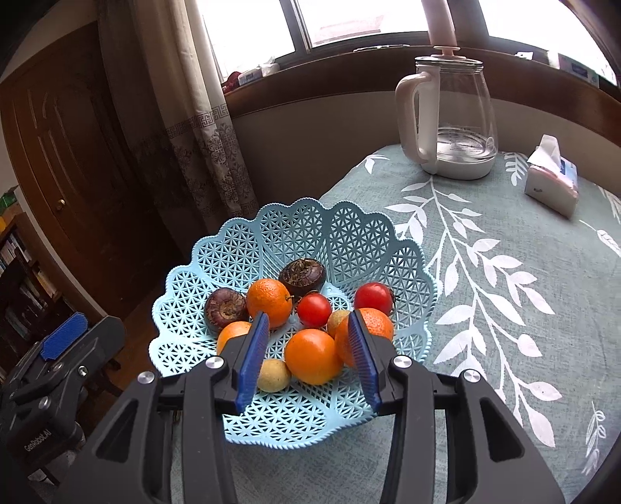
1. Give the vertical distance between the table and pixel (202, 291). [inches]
1.0 inches
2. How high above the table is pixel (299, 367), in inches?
1.1 inches
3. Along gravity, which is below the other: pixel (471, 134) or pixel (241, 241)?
pixel (241, 241)
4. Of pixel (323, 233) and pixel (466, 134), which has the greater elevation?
pixel (466, 134)
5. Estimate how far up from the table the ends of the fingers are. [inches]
2.3 inches
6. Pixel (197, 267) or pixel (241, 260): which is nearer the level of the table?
pixel (241, 260)
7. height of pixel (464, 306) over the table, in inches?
0.0 inches
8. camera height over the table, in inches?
6.9 inches
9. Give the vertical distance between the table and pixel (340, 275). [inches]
0.0 inches
